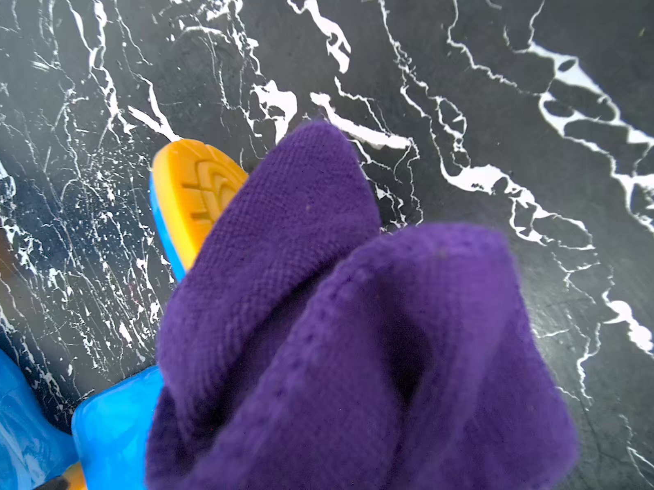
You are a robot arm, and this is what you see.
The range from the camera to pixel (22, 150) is 29 cm.
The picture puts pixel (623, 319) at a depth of 15 cm.
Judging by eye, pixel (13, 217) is 30 cm from the camera.
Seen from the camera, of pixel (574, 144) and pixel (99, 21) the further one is pixel (99, 21).
